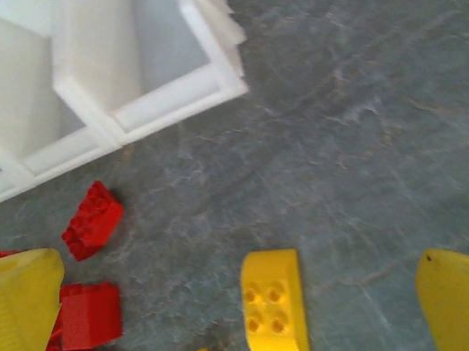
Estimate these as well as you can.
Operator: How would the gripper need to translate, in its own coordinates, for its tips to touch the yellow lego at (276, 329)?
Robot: 21 millimetres to the right; 116 millimetres down; 62 millimetres forward.
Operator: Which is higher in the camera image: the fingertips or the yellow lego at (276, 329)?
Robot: The fingertips.
